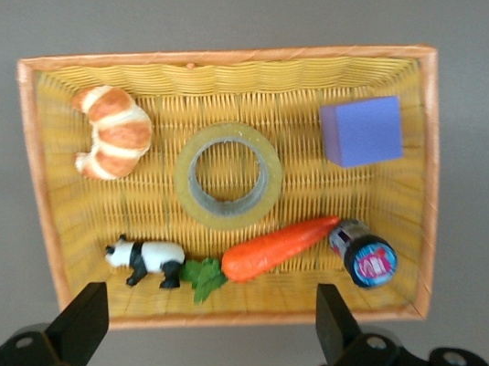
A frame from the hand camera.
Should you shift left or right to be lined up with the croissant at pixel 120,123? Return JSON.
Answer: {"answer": "left"}
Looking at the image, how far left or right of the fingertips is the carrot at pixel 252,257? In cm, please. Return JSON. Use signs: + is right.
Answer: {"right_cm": 3.1}
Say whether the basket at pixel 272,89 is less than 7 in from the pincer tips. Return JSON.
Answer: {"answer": false}
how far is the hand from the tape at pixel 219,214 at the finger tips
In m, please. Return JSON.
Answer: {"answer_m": 0.207}
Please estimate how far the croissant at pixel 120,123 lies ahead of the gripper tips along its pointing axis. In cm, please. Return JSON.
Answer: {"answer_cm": 19.4}
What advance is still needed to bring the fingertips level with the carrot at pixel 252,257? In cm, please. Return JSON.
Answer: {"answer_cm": 22.5}
